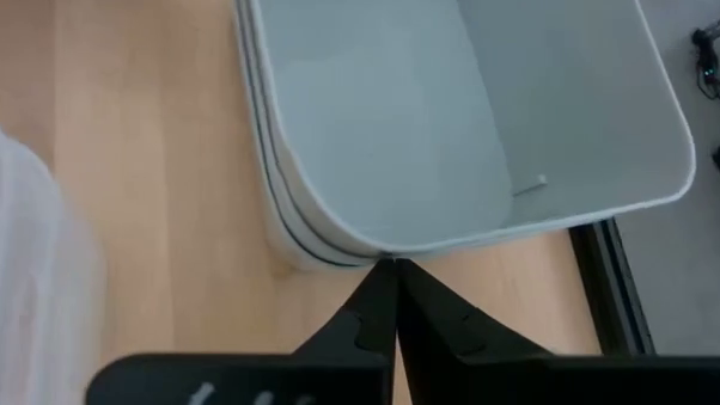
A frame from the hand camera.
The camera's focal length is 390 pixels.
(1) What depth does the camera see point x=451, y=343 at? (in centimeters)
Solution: 6.1
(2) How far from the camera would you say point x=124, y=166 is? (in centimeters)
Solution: 18.3
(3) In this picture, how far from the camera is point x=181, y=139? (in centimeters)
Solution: 19.5
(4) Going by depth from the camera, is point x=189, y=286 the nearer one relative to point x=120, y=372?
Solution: no
